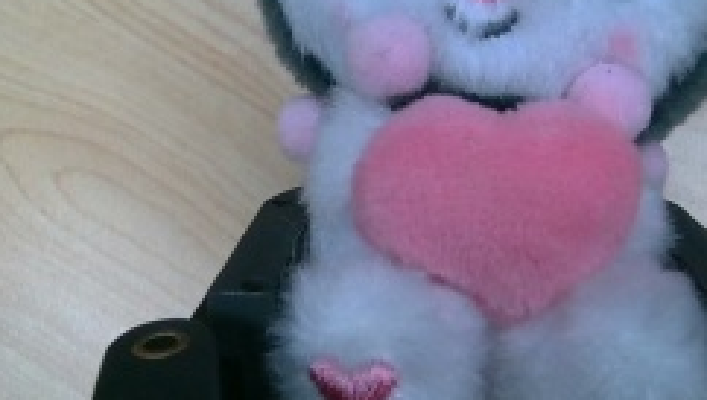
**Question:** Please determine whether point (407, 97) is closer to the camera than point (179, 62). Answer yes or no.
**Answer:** Yes

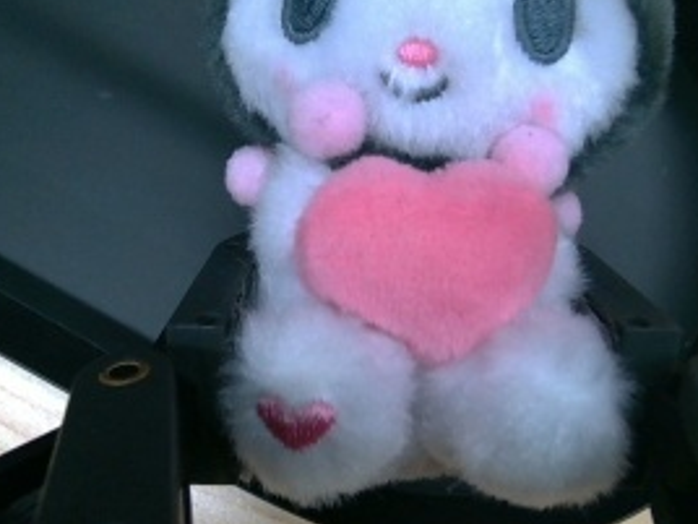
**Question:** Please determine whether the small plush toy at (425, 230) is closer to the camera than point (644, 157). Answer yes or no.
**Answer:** Yes

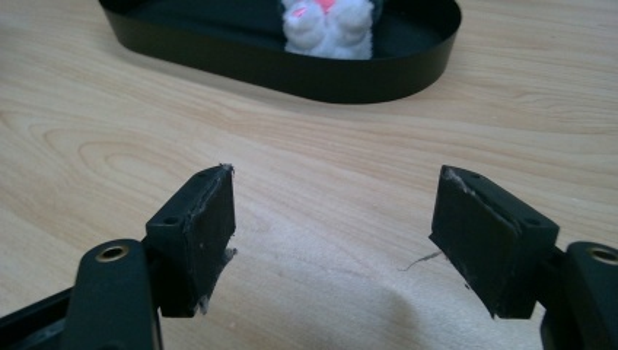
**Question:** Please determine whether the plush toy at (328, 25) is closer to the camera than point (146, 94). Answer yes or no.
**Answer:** Yes

